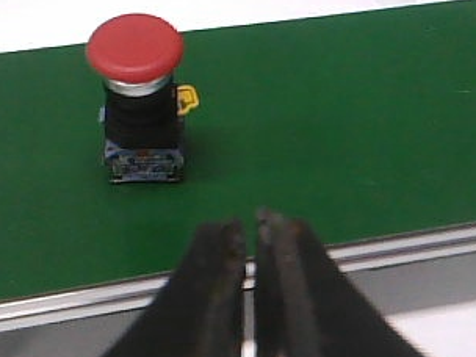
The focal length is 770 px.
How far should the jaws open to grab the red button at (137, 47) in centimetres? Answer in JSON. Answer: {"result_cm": 3.7}
